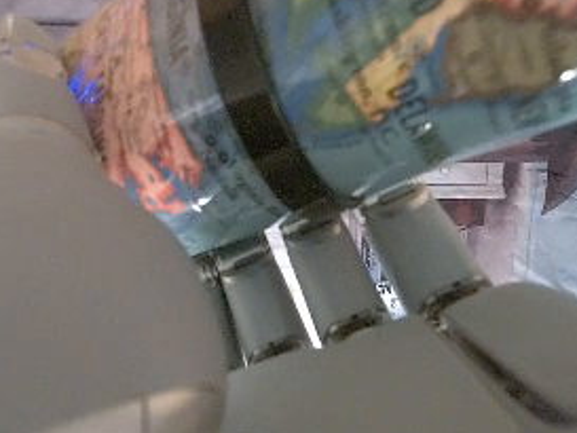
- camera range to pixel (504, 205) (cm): 75.3
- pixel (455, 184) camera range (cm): 74.0
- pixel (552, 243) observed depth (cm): 77.5
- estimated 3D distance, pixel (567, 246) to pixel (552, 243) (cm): 2.3
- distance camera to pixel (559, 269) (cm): 78.3
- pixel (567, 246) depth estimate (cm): 77.9
